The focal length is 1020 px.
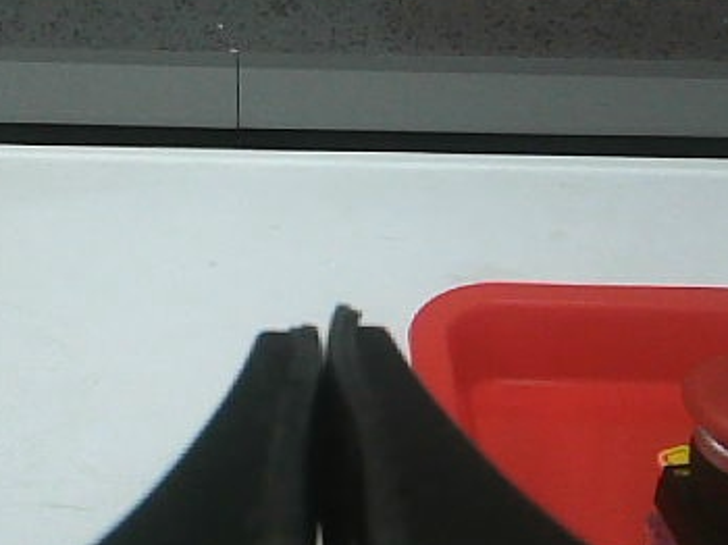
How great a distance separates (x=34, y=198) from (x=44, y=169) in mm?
31

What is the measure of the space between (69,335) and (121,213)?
0.326 ft

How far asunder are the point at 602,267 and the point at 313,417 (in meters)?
0.389

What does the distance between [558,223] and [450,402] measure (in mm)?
182

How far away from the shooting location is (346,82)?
55.4 cm

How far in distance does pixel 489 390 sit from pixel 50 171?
0.272 metres

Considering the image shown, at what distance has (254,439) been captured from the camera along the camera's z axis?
0.091 metres

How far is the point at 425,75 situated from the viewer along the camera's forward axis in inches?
21.71

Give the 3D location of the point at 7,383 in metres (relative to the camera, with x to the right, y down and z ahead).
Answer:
(-0.136, 0.042, 0.391)

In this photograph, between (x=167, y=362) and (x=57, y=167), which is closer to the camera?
(x=167, y=362)

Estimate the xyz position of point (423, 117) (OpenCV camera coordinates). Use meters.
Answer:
(0.033, -0.087, 0.568)

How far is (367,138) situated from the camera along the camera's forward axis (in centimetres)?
57.5

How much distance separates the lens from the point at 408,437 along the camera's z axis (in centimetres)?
9.1

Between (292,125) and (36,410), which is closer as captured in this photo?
(36,410)

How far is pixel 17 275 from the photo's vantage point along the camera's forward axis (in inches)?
17.79

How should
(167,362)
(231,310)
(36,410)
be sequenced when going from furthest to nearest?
(231,310)
(167,362)
(36,410)

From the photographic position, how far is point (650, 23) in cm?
52.1

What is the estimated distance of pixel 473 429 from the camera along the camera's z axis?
371 mm

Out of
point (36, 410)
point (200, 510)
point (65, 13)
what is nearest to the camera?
point (200, 510)

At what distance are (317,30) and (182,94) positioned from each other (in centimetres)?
8.9

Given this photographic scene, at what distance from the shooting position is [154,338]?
418mm

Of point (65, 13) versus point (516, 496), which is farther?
point (65, 13)

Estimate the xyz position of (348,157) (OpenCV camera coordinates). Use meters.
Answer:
(-0.008, -0.063, 0.557)
